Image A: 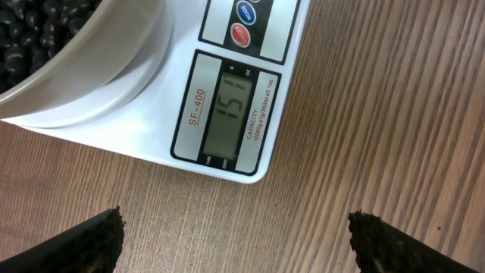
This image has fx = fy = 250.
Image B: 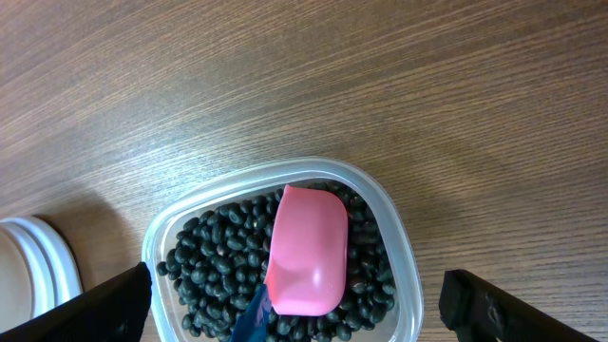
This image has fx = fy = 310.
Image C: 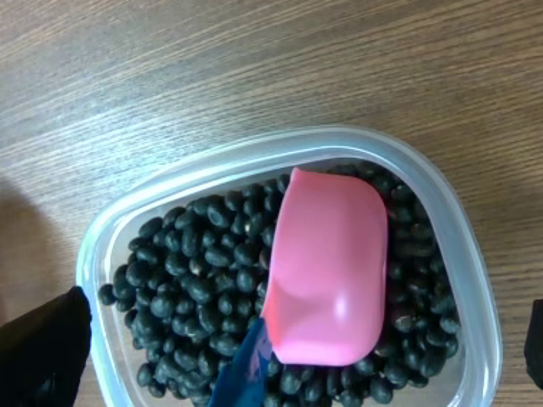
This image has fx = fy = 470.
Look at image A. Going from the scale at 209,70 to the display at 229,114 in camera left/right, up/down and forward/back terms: 1.2 centimetres to the right, 2.7 centimetres down and 0.3 centimetres forward.
